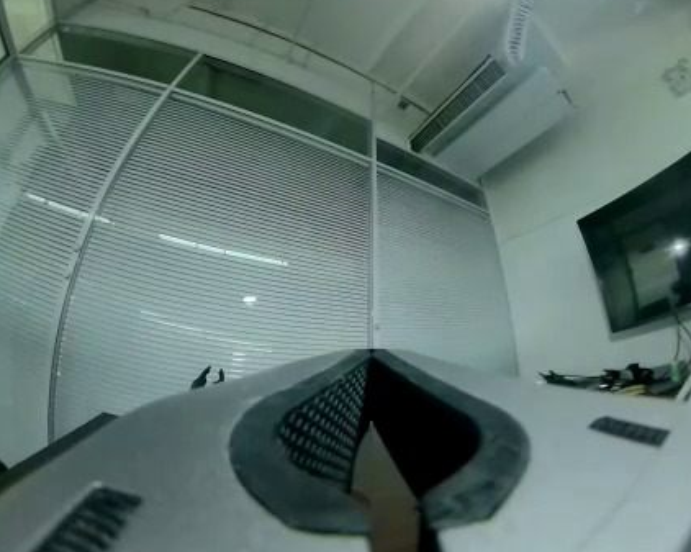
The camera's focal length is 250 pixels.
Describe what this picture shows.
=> A wide-angle view looks up past a gripper over a pale surface in a room with blinds behind glass panels, a ceiling air-conditioning unit and a dark screen on the right-hand wall.
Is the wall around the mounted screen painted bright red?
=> No, the wall around the screen is a pale whitish colour.
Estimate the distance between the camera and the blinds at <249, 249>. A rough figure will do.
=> Roughly 1.0 m.
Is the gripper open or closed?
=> It looks closed, with its tips together.
